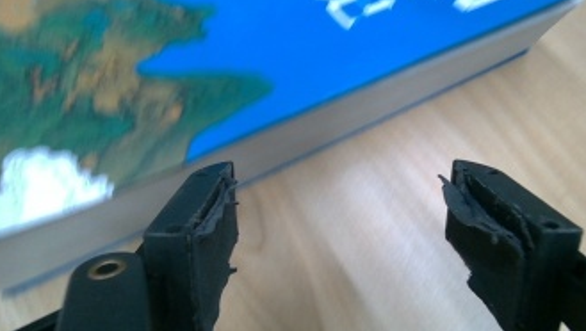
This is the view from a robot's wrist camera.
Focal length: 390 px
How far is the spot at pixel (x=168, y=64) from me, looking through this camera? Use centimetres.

12 cm

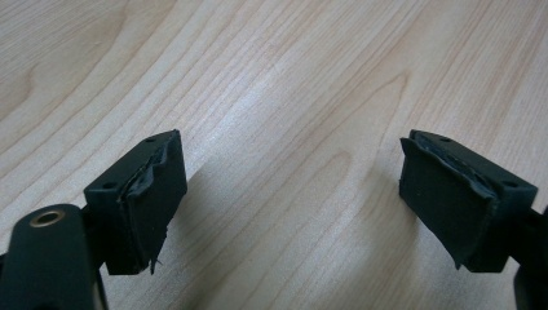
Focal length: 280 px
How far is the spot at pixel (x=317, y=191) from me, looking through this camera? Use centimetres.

10 cm

